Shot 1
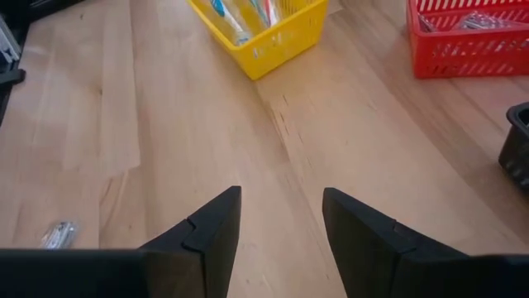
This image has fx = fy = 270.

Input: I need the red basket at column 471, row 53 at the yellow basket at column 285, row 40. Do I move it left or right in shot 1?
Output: left
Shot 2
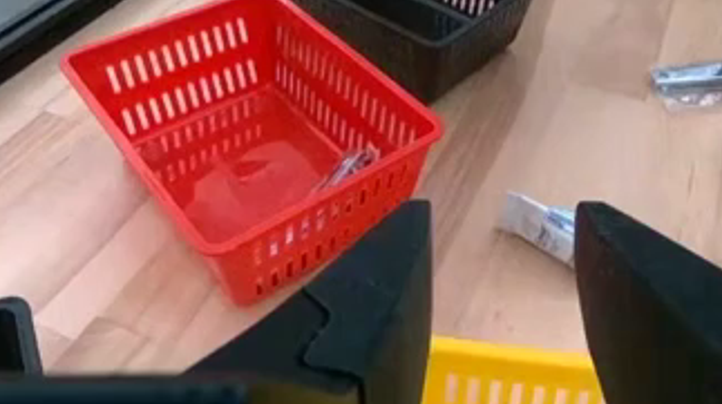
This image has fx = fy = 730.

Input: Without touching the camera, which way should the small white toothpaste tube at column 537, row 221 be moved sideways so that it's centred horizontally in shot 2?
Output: left
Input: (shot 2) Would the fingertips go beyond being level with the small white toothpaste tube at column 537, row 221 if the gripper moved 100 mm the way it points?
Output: no
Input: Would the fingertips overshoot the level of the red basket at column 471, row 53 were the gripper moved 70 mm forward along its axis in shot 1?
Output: no
